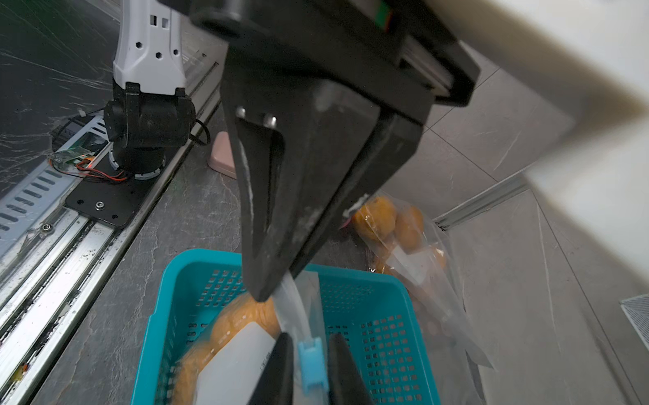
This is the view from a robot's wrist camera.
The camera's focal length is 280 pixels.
Q: how far away is point (550, 305) from the camera in this shot
Measure in millimetres. A rough figure will do.
A: 591 mm
Q: In this picture, how far from the camera is point (229, 98) in millimetres? A rough figure will do.
A: 104 mm
Q: Are the camera and point (633, 314) separated by more than 170 mm? (Y/N)
A: Y
Q: Find the distance between point (603, 290) and the camera. Measure in millimetres. A rough figure will do.
A: 534 mm
Q: What depth would a depth sensor at the camera report for point (336, 284) in millimetres? A rough figure will do.
A: 394 mm
Q: How far away from the viewer does point (406, 386) sit in millimetres? A rough figure will do.
A: 398 mm
Q: From the camera, how far is point (162, 231) in millimetres? A rough figure will do.
A: 379 mm
